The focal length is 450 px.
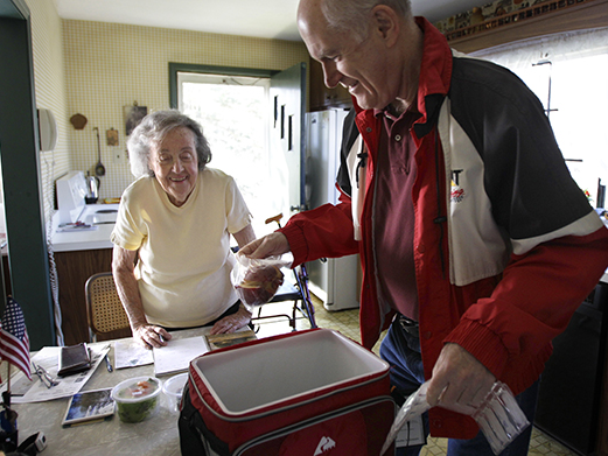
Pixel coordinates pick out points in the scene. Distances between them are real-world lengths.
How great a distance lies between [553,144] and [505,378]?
47 cm

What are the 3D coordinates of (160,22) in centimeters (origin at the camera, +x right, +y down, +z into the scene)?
(-138, -198, 444)

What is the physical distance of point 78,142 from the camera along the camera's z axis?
453 centimetres

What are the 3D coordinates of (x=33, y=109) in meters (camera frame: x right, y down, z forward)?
(-1.42, -0.62, 2.43)

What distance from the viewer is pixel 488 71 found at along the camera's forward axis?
0.88 metres

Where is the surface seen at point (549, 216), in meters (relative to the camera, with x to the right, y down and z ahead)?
(0.42, -0.02, 0.77)

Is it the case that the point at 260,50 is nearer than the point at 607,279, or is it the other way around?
the point at 607,279

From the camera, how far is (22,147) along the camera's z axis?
242cm

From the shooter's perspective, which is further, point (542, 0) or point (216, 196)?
point (542, 0)

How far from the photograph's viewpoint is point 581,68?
266 centimetres

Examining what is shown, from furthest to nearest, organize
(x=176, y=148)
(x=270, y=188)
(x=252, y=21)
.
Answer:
(x=270, y=188) → (x=252, y=21) → (x=176, y=148)

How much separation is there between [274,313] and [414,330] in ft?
9.48

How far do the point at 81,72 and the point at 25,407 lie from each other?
13.7ft

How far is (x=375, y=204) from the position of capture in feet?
3.76

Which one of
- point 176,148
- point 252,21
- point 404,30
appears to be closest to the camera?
point 404,30

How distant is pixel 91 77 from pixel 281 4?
208 cm

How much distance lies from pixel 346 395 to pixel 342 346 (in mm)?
202

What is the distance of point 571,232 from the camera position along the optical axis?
75 centimetres

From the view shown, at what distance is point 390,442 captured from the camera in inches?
29.4

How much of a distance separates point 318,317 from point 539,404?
1.98 m

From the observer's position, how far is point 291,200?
444 centimetres

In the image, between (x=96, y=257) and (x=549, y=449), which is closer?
(x=549, y=449)

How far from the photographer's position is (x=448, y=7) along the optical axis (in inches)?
137
